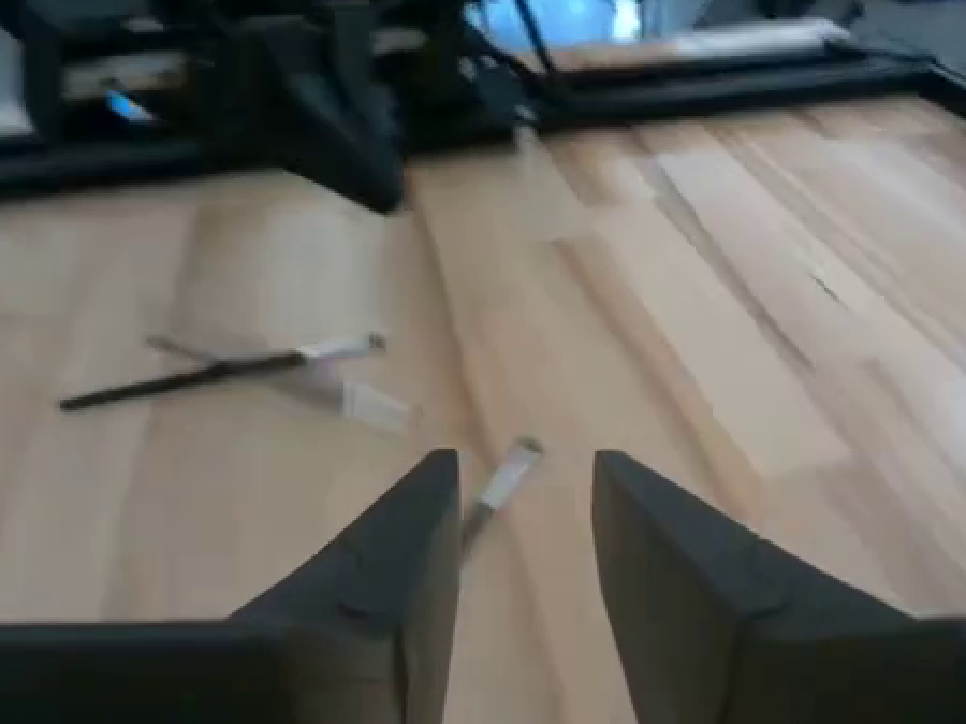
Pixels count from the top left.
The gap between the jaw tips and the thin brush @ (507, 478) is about 16 centimeters.
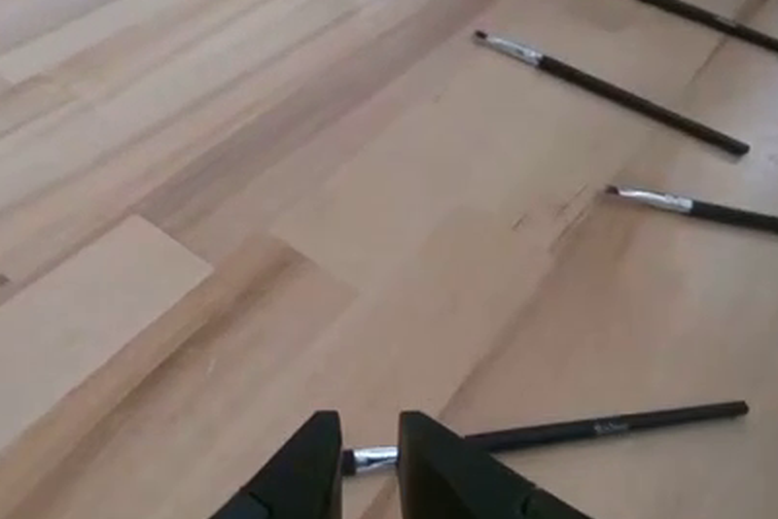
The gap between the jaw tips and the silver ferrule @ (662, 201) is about 22 centimeters.
